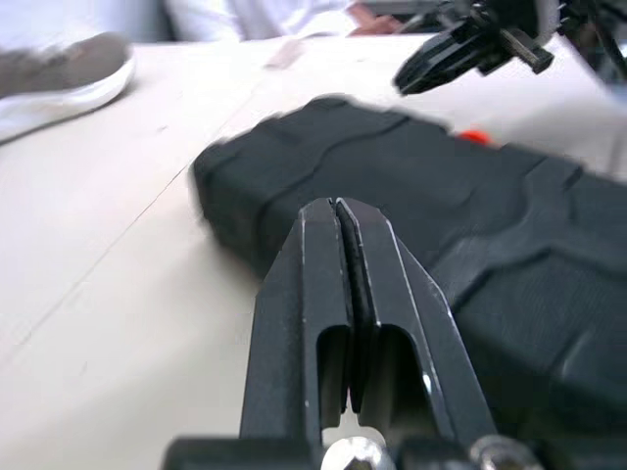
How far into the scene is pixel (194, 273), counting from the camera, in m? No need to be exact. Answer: 0.24 m
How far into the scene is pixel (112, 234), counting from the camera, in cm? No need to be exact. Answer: 29 cm
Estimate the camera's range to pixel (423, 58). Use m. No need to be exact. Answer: 0.29 m
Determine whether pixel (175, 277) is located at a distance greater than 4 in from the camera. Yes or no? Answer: yes
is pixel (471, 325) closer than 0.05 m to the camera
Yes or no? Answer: no
